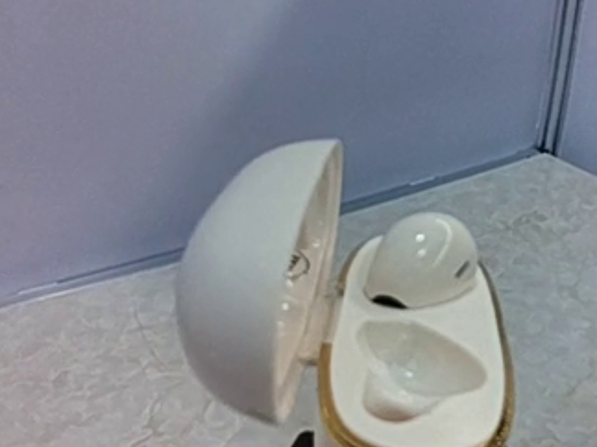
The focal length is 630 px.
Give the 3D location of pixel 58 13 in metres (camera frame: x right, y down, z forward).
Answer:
(-0.224, -0.182, 0.524)

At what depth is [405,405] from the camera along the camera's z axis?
0.221 ft

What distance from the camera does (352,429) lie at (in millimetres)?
65

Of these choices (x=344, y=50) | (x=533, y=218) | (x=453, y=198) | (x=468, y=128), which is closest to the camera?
(x=344, y=50)

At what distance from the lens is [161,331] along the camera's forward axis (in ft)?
1.87

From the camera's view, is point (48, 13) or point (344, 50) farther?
point (344, 50)

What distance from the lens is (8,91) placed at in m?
0.53

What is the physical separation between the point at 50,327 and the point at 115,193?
0.16m

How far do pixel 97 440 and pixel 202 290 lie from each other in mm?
433

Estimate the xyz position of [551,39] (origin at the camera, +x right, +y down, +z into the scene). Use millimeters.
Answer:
(396, -285, 900)

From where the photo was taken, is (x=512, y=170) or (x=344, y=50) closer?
(x=344, y=50)

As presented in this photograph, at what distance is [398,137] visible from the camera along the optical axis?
809 mm

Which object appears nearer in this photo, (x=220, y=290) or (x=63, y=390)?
(x=220, y=290)

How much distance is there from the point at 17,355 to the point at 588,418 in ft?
1.61

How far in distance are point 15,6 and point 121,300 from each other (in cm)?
29.2

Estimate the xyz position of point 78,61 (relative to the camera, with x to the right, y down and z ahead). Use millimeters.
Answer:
(-210, -145, 557)

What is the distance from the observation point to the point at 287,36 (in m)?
0.66

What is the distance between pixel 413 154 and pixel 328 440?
0.80 metres

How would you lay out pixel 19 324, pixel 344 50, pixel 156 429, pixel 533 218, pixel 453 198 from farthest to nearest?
pixel 453 198
pixel 533 218
pixel 344 50
pixel 19 324
pixel 156 429

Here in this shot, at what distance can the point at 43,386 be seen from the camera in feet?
1.63

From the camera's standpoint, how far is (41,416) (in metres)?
0.47

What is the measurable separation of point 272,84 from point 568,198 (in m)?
0.43

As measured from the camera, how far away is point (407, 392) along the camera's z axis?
2.72 inches
